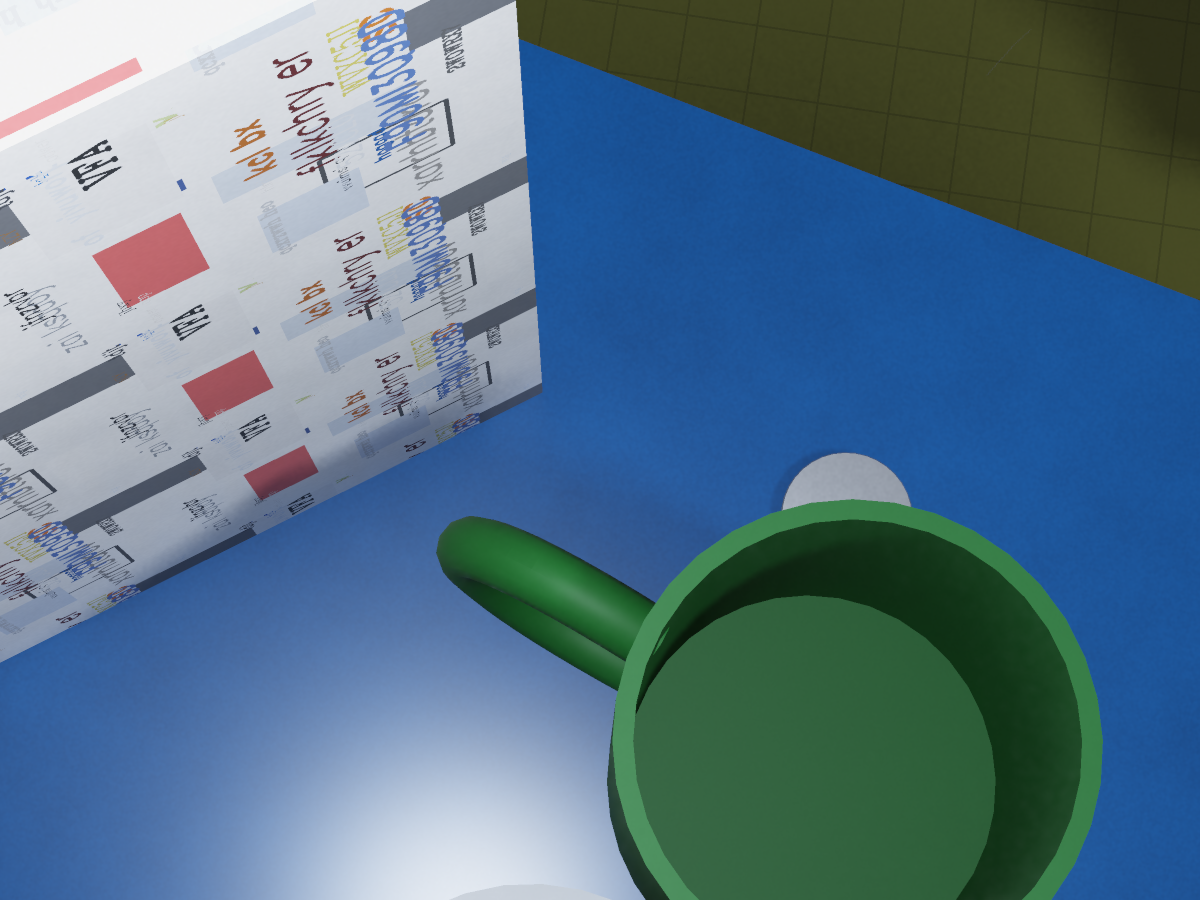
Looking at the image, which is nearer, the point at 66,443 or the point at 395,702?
the point at 66,443

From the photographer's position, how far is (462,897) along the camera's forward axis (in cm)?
37.3

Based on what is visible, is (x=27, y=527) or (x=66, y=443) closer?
(x=66, y=443)

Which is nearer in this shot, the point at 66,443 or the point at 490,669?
the point at 66,443

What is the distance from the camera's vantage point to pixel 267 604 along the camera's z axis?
0.47 m

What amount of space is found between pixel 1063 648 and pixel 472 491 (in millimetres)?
130

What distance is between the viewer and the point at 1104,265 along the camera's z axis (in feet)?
1.59

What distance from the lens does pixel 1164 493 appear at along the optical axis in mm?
477

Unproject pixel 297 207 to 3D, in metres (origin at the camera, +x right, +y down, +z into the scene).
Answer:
(-0.036, -0.029, 0.314)

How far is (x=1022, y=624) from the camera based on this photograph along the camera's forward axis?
0.40 meters

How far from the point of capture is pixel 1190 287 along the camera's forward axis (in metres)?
1.02

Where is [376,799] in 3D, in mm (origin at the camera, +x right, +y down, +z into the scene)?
(-39, 61, 466)

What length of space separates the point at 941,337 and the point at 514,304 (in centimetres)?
10.5

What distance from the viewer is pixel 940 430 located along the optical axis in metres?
0.48

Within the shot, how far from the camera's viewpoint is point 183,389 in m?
0.36

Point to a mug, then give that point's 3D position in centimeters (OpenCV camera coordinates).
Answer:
[822, 706], at (3.9, 4.5, 46.6)

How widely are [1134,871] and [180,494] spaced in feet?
0.59

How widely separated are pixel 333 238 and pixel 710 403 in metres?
0.16
